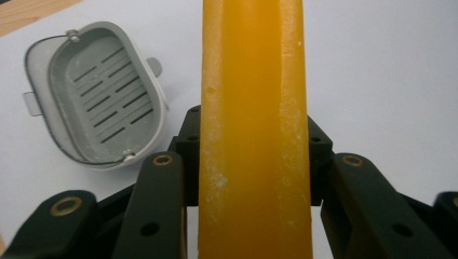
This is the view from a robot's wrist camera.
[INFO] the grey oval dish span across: 8.4 cm
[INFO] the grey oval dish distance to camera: 20.6 cm
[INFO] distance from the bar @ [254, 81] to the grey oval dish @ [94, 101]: 18.4 cm
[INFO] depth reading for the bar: 7.4 cm
